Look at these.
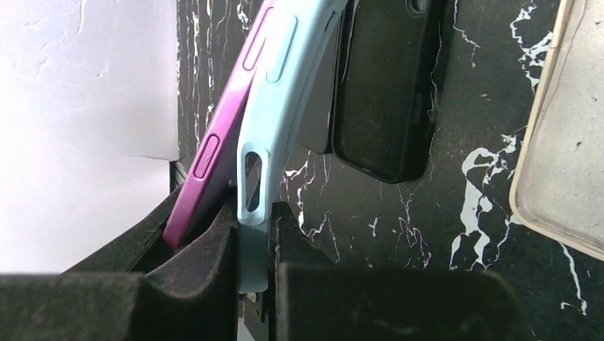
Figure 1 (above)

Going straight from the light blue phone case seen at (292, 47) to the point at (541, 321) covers eight inches.
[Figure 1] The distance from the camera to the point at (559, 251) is seven inches.
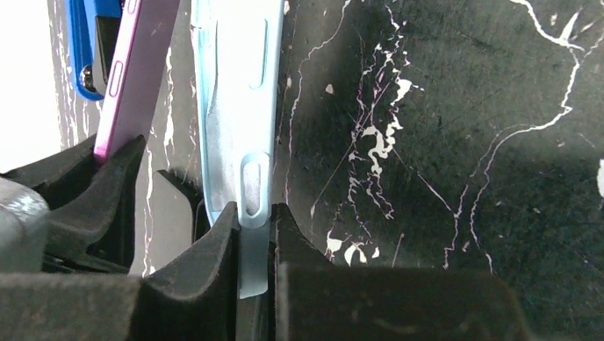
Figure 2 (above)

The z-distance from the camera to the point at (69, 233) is five inches.
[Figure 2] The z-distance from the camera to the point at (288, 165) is eight inches.
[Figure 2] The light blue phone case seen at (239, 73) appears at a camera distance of four inches.
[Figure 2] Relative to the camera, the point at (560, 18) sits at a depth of four inches.
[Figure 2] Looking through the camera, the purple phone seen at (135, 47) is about seven inches away.
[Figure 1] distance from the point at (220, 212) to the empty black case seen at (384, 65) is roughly seven inches
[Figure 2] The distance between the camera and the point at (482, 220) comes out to five inches.
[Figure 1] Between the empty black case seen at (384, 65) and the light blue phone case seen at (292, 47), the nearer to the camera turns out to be the light blue phone case.
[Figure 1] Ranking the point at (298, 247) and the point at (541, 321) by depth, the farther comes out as the point at (541, 321).
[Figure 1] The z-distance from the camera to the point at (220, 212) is five inches.
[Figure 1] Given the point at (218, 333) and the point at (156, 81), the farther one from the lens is the point at (156, 81).
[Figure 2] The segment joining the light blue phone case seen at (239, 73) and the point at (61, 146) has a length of twenty-three inches.
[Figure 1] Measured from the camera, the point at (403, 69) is ten inches away.
